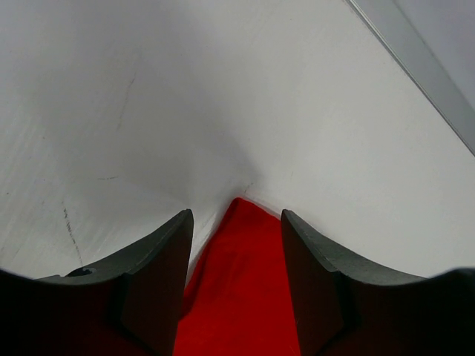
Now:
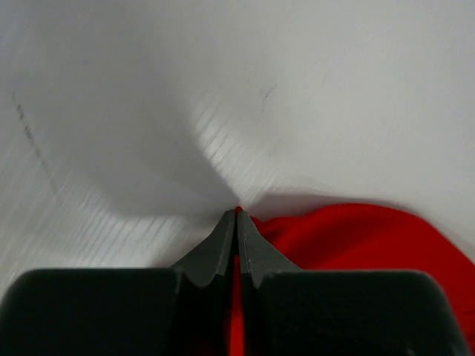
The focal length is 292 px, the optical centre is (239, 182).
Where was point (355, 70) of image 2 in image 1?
[309, 171]
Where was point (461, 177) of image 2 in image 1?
[428, 247]
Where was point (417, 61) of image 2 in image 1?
[360, 160]
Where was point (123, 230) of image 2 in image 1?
hidden
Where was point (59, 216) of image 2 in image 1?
hidden
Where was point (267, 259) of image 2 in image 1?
on the gripper
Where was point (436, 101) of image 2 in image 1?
[385, 187]
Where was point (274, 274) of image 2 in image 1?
on the gripper
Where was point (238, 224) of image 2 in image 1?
on the gripper
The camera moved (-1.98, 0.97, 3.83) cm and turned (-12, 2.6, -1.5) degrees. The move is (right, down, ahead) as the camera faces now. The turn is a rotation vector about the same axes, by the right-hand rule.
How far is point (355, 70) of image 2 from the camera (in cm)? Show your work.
Match in image 1: (309, 171)
Lens distortion: small
Corrected for the turn = (309, 171) rotated by (12, -2.6, 1.5) degrees = (298, 111)
Shift in x = 298 - 355 = -57 px
Pixels from centre = 298 - 239 = 59 px
Depth = (focal length * move right - pixels from centre * move ahead) / shift = (292 * (-1.98) - 59 * 3.83) / (-57) = (-578.16 - 225.97) / (-57) = -804.13 / (-57) = 14.1 cm
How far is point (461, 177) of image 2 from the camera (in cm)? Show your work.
Match in image 1: (428, 247)
Lens distortion: small
Corrected for the turn = (428, 247) rotated by (12, -2.6, 1.5) degrees = (404, 188)
Shift in x = 404 - 461 = -57 px
Pixels from centre = 404 - 239 = 165 px
Depth = (focal length * move right - pixels from centre * move ahead) / shift = (292 * (-1.98) - 165 * 3.83) / (-57) = (-578.16 - 631.95) / (-57) = -1210.11 / (-57) = 21.2 cm
